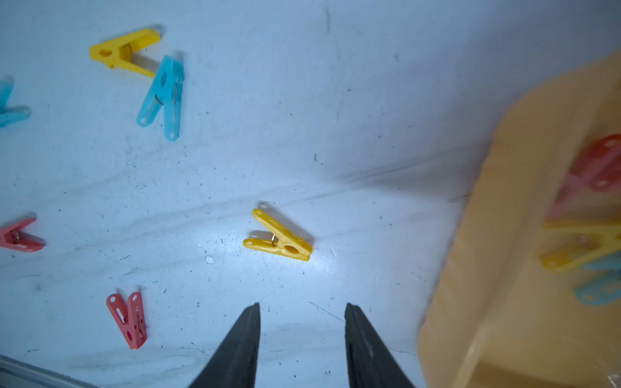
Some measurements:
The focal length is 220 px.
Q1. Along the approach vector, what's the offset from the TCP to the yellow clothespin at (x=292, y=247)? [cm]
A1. 8.0 centimeters

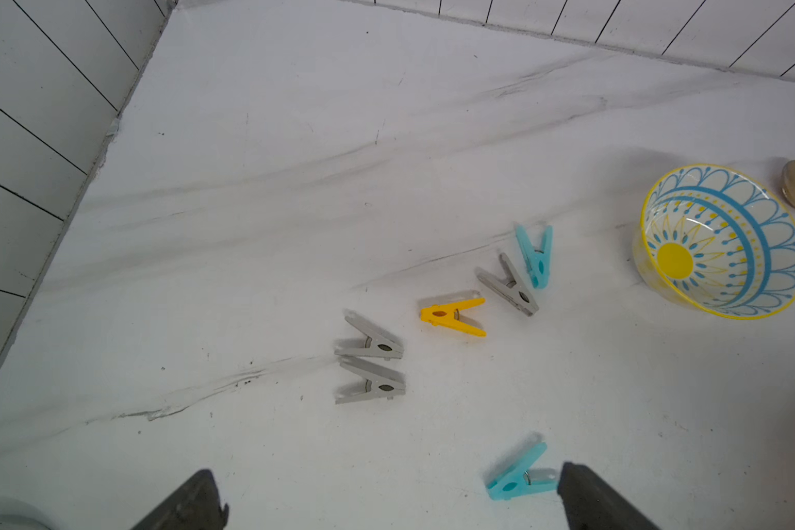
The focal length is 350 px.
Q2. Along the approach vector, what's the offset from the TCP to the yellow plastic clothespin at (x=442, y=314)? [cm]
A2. 19.0 centimeters

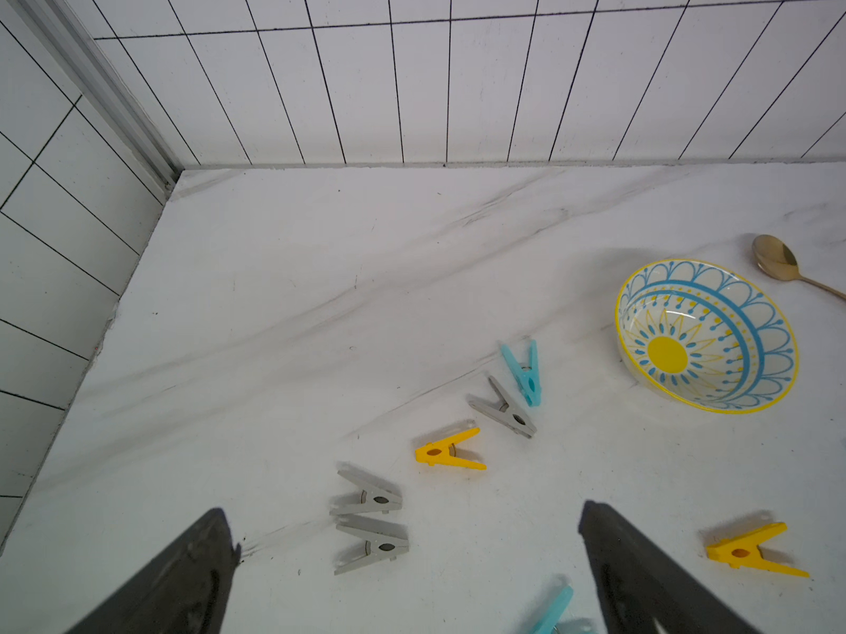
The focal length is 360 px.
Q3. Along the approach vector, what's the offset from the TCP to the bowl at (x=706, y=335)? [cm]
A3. 20.2 centimeters

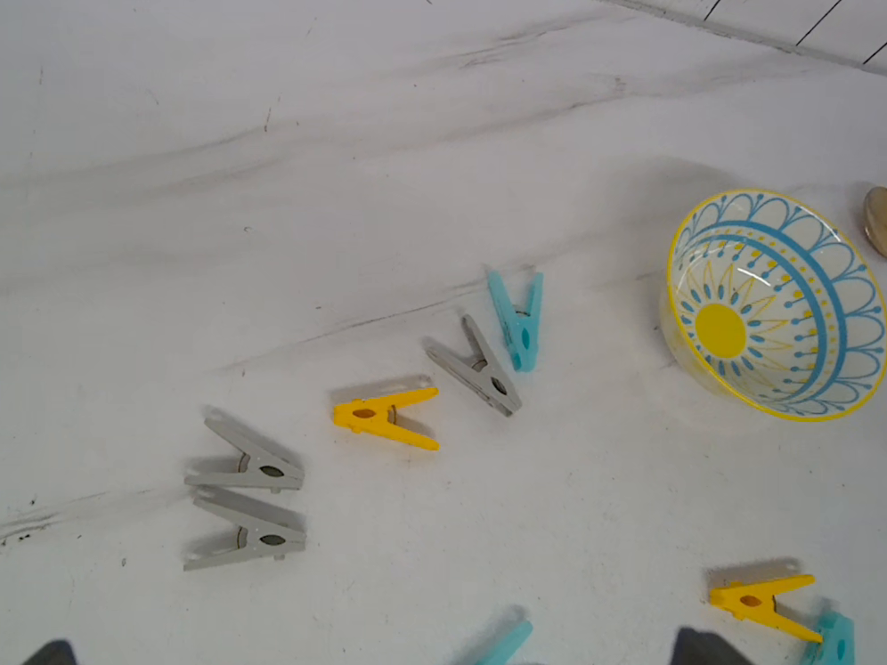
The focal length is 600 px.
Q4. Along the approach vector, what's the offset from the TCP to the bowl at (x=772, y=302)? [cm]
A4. 25.7 centimeters

